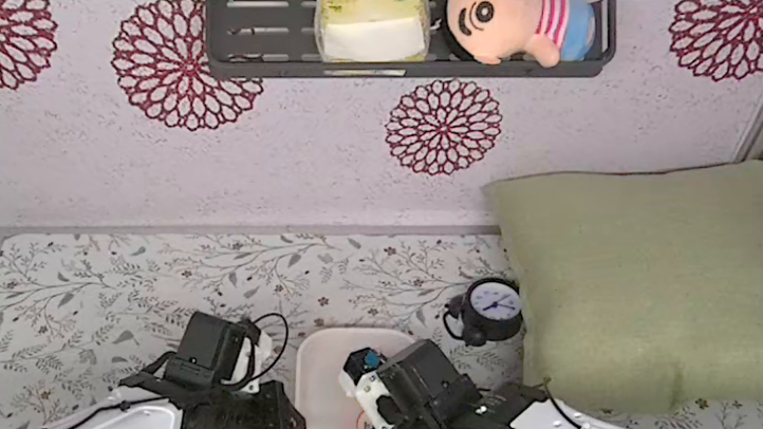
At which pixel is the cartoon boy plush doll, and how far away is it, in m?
(496, 10), 0.861 m
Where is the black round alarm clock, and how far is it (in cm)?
(491, 309), 111.3 cm
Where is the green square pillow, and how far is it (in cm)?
(641, 287), 98.4 cm
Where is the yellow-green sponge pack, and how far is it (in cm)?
(358, 16), 92.5 cm
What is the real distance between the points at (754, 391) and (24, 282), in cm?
99.7
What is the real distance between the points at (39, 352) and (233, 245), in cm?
32.9
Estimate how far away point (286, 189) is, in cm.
123.1
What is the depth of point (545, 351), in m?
0.991
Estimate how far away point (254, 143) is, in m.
1.159
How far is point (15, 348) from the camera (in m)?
1.101
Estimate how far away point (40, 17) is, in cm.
100.8
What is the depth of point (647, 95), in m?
1.117
